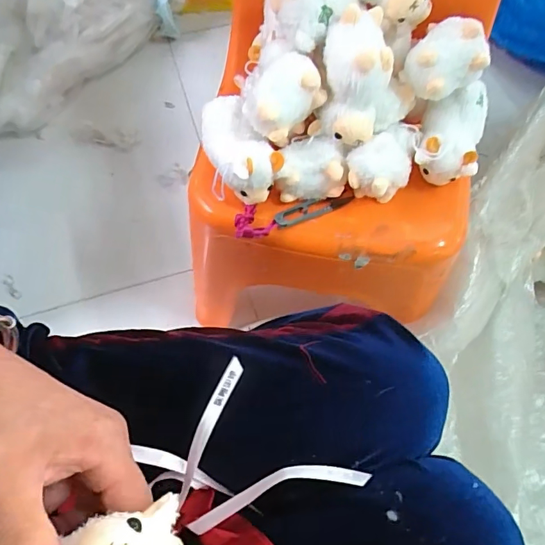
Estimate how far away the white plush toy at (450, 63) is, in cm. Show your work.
Opposite edges: (405, 59), (490, 58)
Actual size ≈ 8.8 cm
Size in pixels = √((490 - 405)² + (59 - 58)²) = 85 px
Focal length ≈ 470 px
Depth = focal length · actual size / size in pixels = 470 · 8.8 / 85 = 48.7 cm
